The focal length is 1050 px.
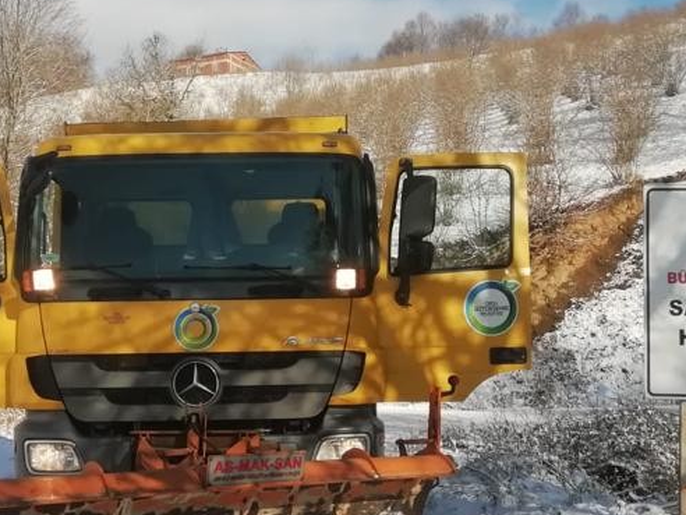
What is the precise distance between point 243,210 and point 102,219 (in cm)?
79

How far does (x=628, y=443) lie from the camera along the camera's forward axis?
1061cm

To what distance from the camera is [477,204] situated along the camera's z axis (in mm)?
23221

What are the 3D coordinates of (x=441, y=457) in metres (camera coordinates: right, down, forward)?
(0.50, 1.02, 5.38)

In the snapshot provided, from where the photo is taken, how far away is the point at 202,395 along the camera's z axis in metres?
5.38

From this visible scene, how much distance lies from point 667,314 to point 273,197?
2328 mm

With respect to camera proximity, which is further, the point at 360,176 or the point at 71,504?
the point at 360,176

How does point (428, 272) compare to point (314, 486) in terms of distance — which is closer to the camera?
point (314, 486)

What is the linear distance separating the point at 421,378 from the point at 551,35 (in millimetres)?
54755

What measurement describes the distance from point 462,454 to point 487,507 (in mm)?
2760

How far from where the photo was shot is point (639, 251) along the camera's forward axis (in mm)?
27756

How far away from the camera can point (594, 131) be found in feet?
131

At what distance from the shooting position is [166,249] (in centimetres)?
577

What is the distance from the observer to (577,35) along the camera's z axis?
5655 cm

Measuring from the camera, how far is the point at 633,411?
39.7 feet

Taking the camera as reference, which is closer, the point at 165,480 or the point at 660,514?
the point at 165,480

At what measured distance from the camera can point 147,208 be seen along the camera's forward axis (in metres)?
5.88

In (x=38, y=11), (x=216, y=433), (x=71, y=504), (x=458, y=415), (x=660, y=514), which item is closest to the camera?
(x=71, y=504)

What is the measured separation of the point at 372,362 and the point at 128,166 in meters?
1.76

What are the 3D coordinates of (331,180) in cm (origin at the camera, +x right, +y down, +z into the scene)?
(-7, -43, 603)

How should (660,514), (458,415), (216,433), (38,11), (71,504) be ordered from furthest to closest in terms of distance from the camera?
(38,11) → (458,415) → (660,514) → (216,433) → (71,504)

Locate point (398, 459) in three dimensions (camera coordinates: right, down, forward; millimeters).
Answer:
(274, 1015, 5250)

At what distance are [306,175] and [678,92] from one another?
4065 centimetres
